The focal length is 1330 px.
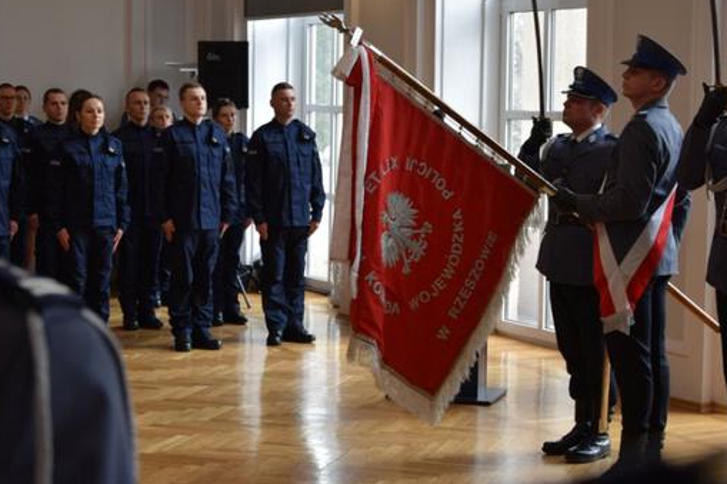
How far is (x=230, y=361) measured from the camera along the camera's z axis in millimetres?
7261

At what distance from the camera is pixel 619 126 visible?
644 cm

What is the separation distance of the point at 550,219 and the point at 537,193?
299 millimetres

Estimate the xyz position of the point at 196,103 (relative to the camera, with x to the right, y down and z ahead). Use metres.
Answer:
(-0.98, -0.81, 7.76)

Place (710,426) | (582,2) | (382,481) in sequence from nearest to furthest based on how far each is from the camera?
1. (382,481)
2. (710,426)
3. (582,2)

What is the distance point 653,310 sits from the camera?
4921mm

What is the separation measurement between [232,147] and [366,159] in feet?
12.4

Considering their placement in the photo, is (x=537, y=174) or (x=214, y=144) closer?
(x=537, y=174)

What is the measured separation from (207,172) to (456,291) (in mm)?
3239

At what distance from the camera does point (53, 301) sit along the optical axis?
0.78 metres

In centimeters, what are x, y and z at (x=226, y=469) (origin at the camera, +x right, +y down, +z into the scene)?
(-51, 84, 493)

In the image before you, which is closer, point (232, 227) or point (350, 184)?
point (350, 184)

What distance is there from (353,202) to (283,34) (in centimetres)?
592

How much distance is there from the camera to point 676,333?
618 cm

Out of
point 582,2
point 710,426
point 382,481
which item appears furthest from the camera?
point 582,2

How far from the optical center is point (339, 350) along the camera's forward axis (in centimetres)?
763

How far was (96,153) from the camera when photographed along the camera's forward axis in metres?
8.01

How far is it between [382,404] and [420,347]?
1210mm

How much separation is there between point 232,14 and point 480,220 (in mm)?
6126

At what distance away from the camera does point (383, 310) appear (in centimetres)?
501

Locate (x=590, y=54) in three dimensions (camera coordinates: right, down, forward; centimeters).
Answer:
(113, -93, 662)

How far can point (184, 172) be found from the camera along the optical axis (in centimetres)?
783

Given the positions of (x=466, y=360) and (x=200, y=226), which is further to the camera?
(x=200, y=226)
